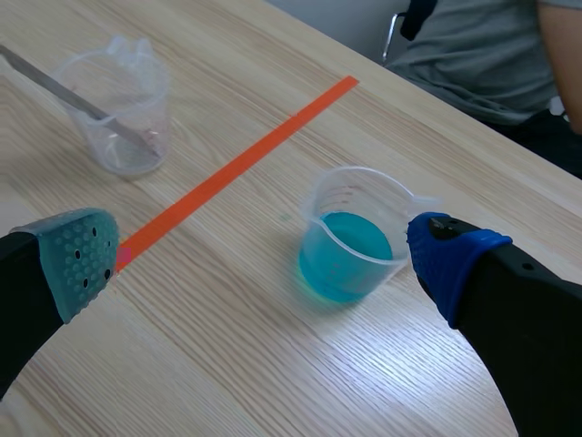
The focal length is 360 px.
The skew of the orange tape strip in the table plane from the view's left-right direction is 52 degrees.
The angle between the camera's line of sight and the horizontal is 55 degrees.
